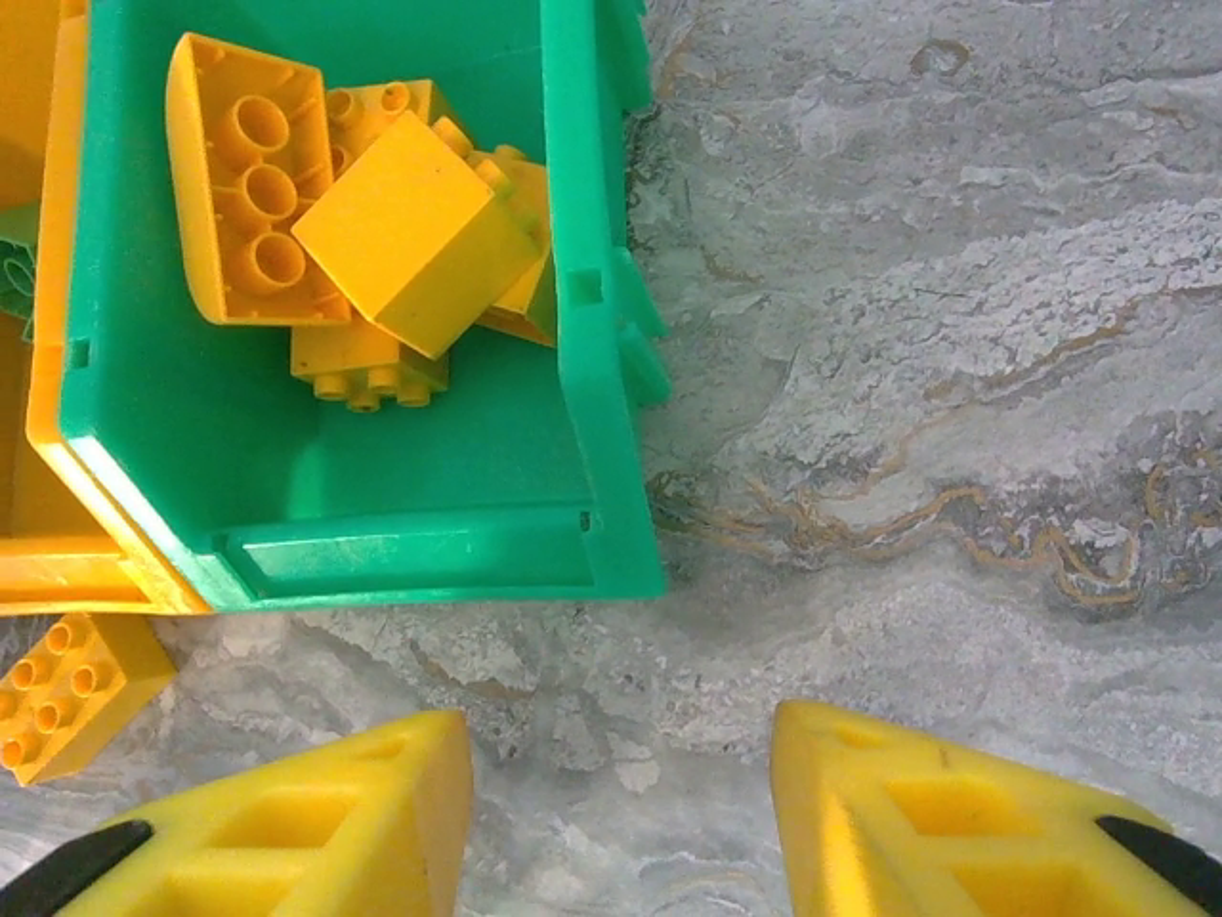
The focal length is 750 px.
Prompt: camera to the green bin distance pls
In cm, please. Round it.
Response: Approx. 22 centimeters

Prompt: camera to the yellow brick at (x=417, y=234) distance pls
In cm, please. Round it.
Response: Approx. 16 centimeters

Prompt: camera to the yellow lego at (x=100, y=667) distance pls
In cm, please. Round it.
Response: Approx. 22 centimeters

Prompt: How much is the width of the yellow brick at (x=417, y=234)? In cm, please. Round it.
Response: Approx. 4 centimeters

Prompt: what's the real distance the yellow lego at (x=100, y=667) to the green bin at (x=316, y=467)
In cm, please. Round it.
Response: Approx. 9 centimeters

